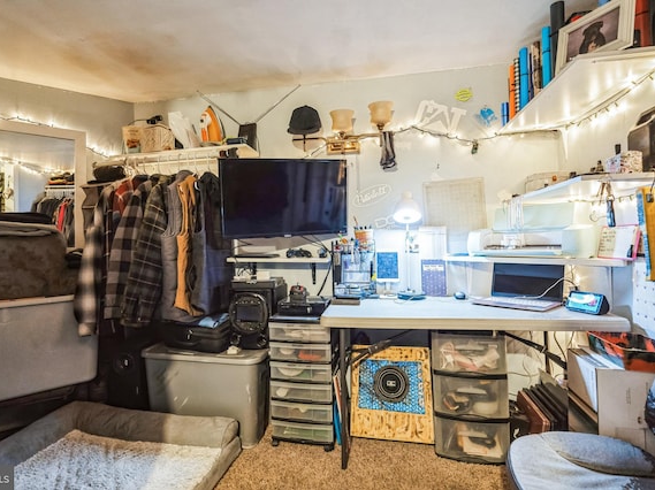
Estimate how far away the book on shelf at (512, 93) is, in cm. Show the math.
Opposite edges: (512, 62), (512, 118)
True size ≈ 34.7 cm
Size in pixels = 118 - 62 = 56 px
Focal length ≈ 310 px
Depth = focal length · true size / size in pixels = 310 · 34.7 / 56 = 192.1 cm
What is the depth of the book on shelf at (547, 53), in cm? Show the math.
Opposite edges: (545, 26), (547, 84)
True size ≈ 30.0 cm
Size in pixels = √((547 - 545)² + (84 - 26)²) = 58 px
Depth = focal length · true size / size in pixels = 310 · 30.0 / 58 = 160.3 cm
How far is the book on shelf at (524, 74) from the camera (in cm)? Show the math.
Opposite edges: (523, 47), (524, 106)
True size ≈ 34.4 cm
Size in pixels = √((524 - 523)² + (106 - 47)²) = 59 px
Depth = focal length · true size / size in pixels = 310 · 34.4 / 59 = 180.7 cm
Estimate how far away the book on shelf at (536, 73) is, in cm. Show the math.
Opposite edges: (534, 41), (536, 95)
True size ≈ 29.2 cm
Size in pixels = √((536 - 534)² + (95 - 41)²) = 54 px
Depth = focal length · true size / size in pixels = 310 · 29.2 / 54 = 167.6 cm
